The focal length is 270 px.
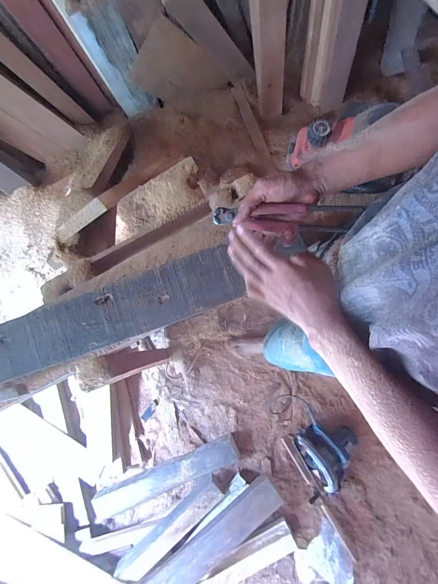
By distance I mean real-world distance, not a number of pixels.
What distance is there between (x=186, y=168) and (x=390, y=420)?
22.38 inches

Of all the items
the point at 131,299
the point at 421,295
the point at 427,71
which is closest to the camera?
the point at 421,295

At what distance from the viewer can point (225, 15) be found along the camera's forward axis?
91.5 cm

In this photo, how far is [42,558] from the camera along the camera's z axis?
1.151 meters

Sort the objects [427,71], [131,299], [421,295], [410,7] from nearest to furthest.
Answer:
[421,295]
[131,299]
[410,7]
[427,71]

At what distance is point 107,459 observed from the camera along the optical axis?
118.8 cm

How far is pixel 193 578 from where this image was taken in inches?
41.51

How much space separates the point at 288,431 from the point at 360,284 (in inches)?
41.19

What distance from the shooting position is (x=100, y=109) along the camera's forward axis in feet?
3.446

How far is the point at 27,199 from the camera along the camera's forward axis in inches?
41.38

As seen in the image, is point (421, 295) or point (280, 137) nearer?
point (421, 295)

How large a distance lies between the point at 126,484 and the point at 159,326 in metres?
0.995

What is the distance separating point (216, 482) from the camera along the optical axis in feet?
3.737

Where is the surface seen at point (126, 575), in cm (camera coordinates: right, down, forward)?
(-32.1, 98.5, 106.8)

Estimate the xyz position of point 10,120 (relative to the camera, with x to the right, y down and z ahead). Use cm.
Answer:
(-70.3, -58.3, 89.4)

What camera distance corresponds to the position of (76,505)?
3.820ft

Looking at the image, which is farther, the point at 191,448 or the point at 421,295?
the point at 191,448

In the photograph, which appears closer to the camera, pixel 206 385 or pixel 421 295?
pixel 421 295

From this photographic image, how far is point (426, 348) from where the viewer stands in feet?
0.717

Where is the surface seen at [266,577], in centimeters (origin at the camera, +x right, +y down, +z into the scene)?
(18.7, 107.6, 114.2)

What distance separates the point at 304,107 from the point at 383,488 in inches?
62.60

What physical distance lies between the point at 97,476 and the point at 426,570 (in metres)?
1.278

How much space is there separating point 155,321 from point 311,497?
1.049 m
